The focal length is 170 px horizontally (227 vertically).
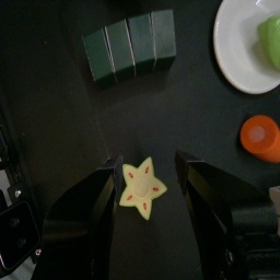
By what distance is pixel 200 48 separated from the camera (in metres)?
0.215

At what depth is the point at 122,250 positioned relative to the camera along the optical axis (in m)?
0.217

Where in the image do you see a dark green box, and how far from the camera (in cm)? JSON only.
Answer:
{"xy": [131, 44], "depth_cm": 17.5}

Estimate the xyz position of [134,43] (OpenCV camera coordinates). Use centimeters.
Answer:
(-0.6, -7.5, 17.5)

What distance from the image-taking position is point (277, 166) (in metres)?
0.217

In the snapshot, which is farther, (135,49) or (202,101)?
(202,101)

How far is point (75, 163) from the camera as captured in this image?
0.215 meters

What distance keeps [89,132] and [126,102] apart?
0.055m

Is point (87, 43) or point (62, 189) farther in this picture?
point (62, 189)

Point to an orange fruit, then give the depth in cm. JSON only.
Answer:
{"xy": [260, 137], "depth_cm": 19.8}

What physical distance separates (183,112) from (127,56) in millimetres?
87

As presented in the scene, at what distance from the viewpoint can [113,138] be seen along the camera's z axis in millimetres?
215

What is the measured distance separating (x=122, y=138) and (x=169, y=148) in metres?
0.058

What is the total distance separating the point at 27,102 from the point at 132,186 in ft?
0.514

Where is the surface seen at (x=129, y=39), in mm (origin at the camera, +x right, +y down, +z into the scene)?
(-10, -77, 175)

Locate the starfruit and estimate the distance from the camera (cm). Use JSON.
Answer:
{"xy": [141, 186], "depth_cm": 17.8}

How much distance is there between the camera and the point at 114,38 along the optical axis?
6.87 inches

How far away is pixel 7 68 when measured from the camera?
215 mm

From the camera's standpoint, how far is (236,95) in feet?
0.706
